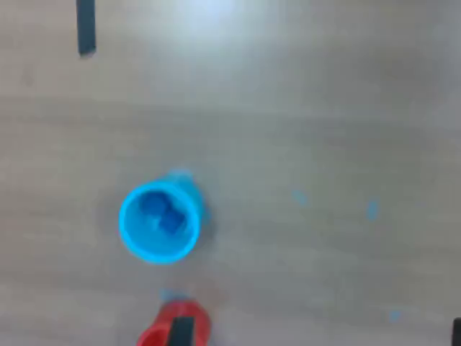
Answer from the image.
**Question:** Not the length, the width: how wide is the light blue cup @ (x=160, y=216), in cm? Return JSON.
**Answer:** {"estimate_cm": 10.8}

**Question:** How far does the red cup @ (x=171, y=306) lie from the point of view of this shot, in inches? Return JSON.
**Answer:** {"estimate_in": 24.3}

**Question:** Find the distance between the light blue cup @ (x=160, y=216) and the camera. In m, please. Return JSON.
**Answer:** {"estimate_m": 0.586}

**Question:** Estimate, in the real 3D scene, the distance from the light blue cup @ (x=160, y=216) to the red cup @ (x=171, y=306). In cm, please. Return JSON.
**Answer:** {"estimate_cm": 13.3}

